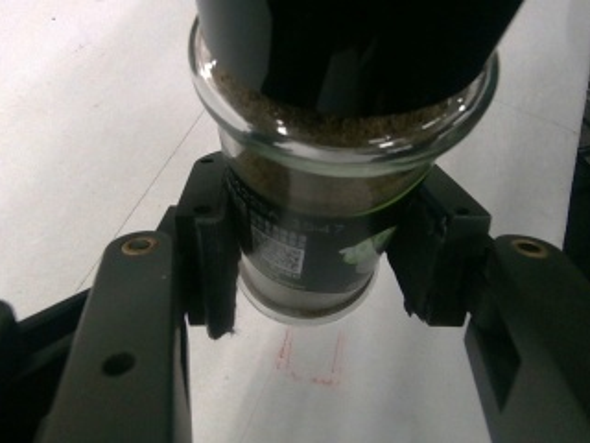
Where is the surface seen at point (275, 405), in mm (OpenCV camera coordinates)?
(-8, 74, 160)

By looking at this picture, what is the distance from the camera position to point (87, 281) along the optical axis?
0.568 feet

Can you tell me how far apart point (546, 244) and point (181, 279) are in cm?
7.3

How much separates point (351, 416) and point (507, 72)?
0.737ft

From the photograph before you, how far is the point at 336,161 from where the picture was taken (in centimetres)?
6.2

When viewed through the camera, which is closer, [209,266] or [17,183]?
[209,266]

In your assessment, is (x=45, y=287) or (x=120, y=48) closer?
(x=45, y=287)

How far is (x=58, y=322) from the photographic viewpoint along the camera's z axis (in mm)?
72

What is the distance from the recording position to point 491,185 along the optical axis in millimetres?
217

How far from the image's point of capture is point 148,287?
2.62 inches

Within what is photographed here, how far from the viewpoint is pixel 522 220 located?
0.686 ft

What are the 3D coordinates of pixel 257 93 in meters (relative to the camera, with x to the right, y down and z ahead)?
(-0.006, -0.020, 0.062)

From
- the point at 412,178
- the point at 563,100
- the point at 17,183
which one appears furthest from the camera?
the point at 563,100

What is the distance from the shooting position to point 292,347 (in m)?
0.170

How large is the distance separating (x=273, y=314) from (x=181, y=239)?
5.2 centimetres

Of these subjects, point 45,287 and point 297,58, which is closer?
point 297,58

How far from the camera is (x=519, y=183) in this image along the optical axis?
0.219m

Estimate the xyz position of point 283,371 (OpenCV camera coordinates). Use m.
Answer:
(-0.005, 0.062, 0.166)

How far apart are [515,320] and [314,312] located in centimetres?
6.3

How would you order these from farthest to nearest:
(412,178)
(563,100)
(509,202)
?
(563,100) > (509,202) > (412,178)

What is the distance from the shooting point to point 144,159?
0.202 meters

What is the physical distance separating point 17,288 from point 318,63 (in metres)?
0.177

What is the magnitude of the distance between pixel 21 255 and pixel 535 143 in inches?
10.80
